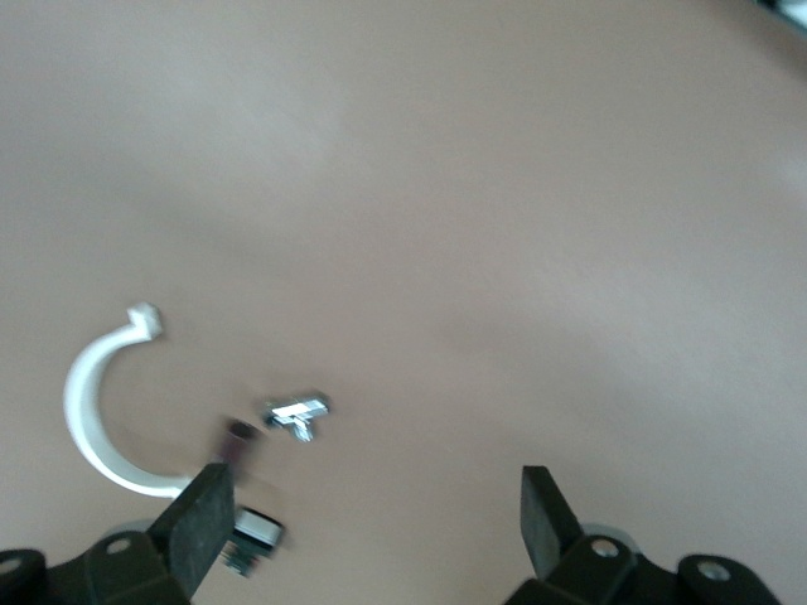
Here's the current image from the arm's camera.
Query: With 600mm more along my pointing direction, would I still be short of the white curved clip? (yes/no)
Result: No
Query: Should the jaws be shifted right to match up with the white curved clip? (yes/no)
Result: No
